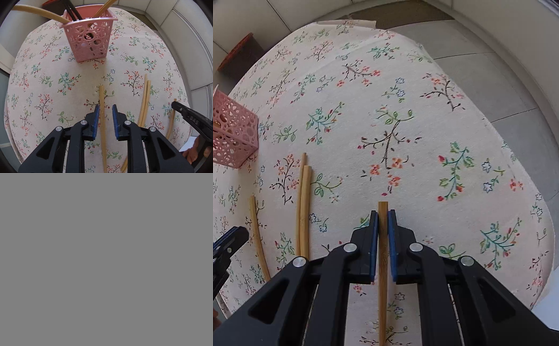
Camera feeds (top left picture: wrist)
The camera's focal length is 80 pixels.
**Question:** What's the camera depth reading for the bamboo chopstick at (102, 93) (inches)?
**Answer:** about 6.1 inches

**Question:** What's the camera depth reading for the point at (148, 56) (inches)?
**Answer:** about 7.6 inches

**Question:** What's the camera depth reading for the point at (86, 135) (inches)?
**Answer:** about 2.4 inches

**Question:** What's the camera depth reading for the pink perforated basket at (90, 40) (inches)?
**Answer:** about 4.5 inches

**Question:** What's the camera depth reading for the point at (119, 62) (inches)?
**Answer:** about 7.0 inches

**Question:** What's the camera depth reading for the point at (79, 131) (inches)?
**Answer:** about 2.5 inches

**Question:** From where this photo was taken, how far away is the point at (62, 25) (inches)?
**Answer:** about 2.8 inches

